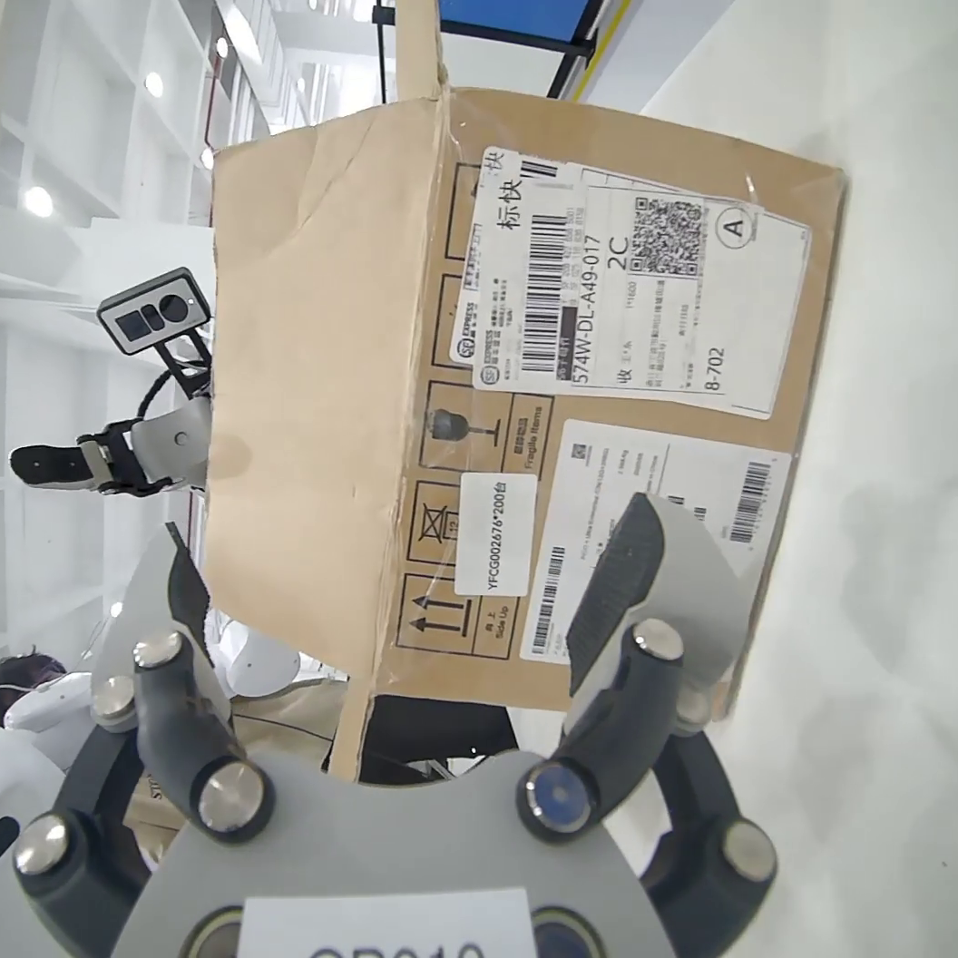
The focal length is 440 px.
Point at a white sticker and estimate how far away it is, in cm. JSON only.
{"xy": [495, 510], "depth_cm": 17.8}
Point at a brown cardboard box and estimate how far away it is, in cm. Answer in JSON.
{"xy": [342, 224], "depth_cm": 17.1}
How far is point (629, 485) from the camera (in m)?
0.174
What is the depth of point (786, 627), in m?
0.163
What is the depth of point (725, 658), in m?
0.075
